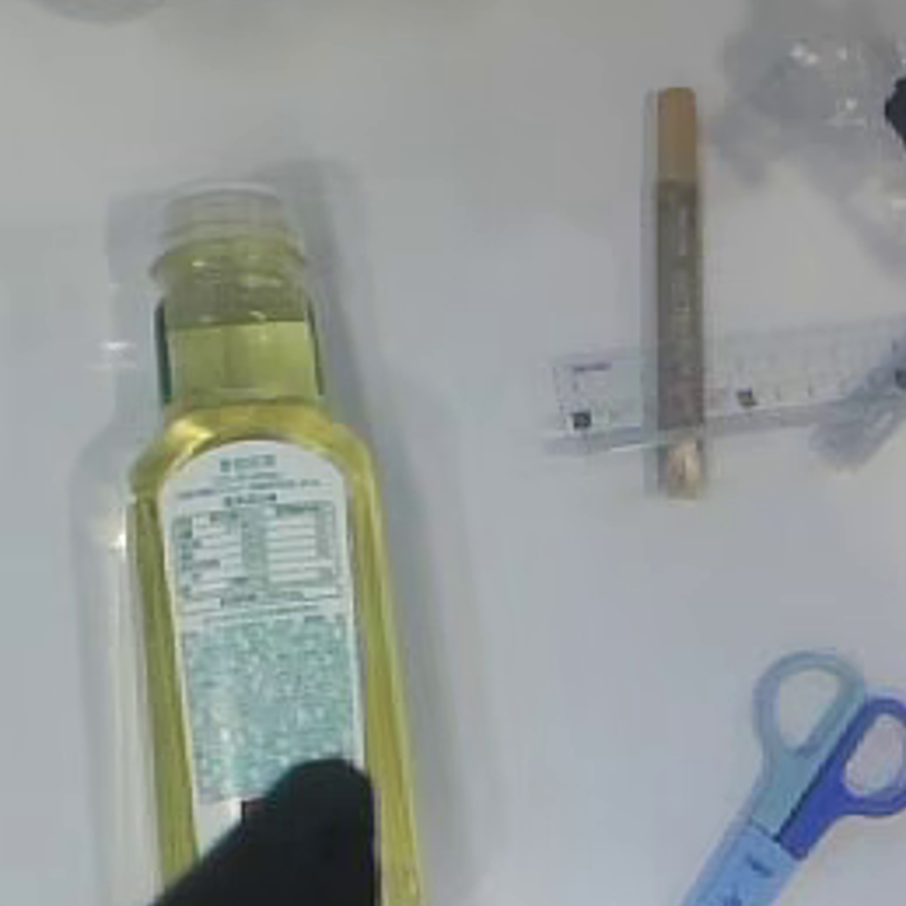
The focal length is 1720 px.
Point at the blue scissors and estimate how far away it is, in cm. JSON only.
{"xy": [802, 795], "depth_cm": 48.0}
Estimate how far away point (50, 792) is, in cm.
44.3
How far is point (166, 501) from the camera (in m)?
0.412
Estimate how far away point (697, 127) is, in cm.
53.1
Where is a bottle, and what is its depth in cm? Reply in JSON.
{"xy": [267, 627], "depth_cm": 40.5}
